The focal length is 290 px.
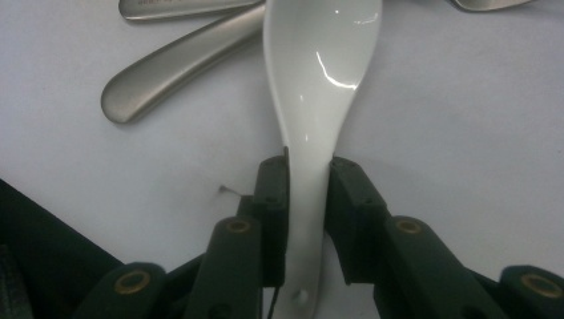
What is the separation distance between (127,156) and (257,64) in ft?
0.21

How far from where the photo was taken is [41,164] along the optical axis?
0.382 feet

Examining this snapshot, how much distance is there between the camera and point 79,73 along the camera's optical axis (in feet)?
0.39

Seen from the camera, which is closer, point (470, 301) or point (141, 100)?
point (470, 301)

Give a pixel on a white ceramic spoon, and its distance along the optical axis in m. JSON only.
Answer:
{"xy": [318, 85], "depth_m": 0.086}

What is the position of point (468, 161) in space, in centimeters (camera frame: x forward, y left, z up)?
(11.1, -7.2, -0.1)

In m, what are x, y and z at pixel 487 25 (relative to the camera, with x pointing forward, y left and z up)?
(0.115, -0.082, 0.053)

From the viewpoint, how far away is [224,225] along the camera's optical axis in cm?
6.5

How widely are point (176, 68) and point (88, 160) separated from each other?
0.170 feet

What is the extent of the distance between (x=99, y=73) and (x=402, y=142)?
0.13 metres

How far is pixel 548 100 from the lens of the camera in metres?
0.11

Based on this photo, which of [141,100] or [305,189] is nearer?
[305,189]

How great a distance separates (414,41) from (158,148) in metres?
0.11

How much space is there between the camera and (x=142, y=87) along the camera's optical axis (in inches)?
4.33

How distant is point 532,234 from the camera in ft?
0.35

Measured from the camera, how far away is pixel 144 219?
0.11 meters

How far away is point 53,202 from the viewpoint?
11.5cm
